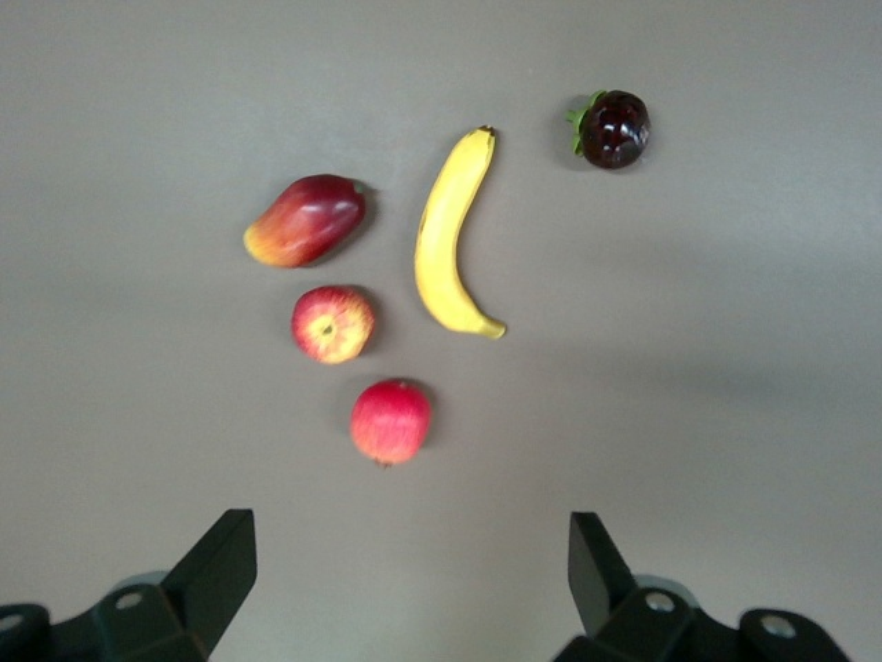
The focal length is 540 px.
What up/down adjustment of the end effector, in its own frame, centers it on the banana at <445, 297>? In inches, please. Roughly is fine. The TCP, moving up or down in the gripper's own frame to center on the banana at <445, 297>, needs to go 3 inches up.
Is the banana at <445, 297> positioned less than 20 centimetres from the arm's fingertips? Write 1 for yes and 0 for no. 0
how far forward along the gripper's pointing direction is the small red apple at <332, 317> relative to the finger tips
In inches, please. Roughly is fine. 13 inches along the approach axis.
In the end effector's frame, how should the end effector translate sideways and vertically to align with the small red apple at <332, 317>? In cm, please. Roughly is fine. It's 9 centimetres to the left and 5 centimetres up in the gripper's frame.
